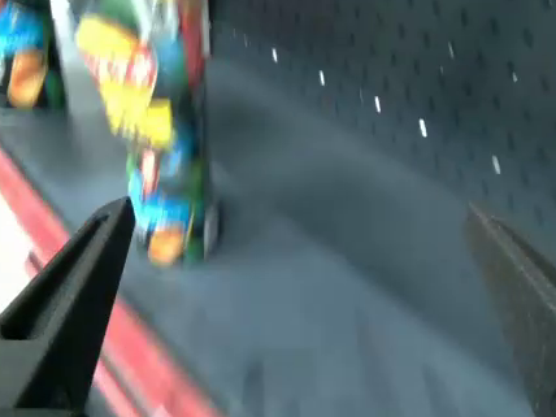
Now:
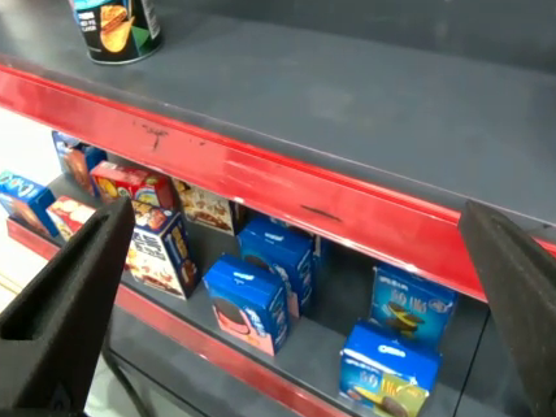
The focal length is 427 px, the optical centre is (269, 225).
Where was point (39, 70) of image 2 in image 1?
hidden
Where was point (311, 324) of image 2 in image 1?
out of view
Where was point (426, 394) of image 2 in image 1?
out of view
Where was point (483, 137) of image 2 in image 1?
out of view
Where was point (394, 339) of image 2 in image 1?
out of view
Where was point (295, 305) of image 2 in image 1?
out of view
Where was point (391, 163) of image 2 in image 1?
out of view
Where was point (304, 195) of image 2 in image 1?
out of view
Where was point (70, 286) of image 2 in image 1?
on the gripper
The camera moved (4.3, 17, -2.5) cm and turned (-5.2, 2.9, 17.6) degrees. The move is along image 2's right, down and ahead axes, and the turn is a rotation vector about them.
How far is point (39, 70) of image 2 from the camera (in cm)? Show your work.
In image 1: hidden, so can't triangulate
Estimated depth ≈ 36.3 cm
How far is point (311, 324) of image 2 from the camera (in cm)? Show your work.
In image 1: out of view, so can't triangulate
Estimated depth ≈ 64.1 cm
